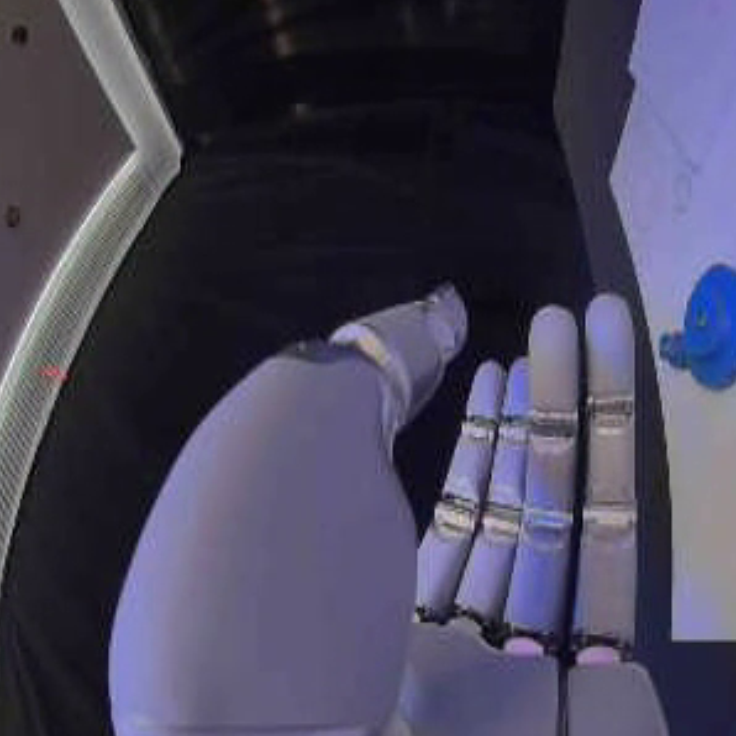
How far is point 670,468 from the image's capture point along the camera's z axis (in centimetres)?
17.7

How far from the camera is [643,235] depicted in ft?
0.806

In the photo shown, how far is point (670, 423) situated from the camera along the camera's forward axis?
0.186 m

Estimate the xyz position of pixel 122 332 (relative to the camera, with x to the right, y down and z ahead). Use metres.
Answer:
(-0.930, -0.136, 1.088)

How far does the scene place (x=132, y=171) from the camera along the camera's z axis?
4.620ft

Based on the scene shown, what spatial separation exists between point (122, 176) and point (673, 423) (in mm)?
2043

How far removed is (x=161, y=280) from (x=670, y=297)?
141.8 cm

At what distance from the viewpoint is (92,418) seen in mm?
941

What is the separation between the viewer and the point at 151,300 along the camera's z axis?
1.113 m

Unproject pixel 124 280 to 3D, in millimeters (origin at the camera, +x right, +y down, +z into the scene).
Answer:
(-1060, -338, 1250)

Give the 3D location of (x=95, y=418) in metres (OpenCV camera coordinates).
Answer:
(-0.945, 0.108, 0.937)

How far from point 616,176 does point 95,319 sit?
5.668 feet

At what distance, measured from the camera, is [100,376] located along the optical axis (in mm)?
1019

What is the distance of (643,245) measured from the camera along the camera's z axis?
0.247 metres

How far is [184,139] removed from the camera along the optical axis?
1726 mm
